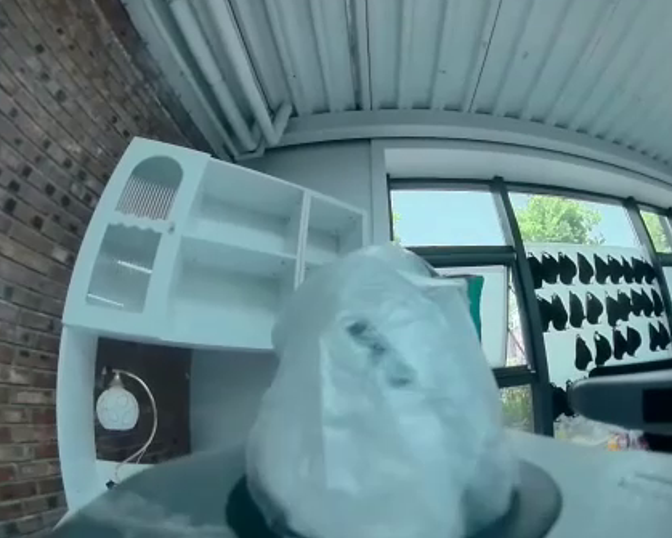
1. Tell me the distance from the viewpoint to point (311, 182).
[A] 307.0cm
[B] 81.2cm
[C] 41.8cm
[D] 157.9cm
[D]
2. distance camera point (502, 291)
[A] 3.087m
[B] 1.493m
[B]
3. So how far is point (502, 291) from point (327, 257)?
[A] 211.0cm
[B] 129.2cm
[B]
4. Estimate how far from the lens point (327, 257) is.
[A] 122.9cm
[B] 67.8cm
[A]
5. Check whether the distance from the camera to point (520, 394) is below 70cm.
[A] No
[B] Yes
[A]
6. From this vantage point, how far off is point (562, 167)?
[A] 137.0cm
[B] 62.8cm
[A]
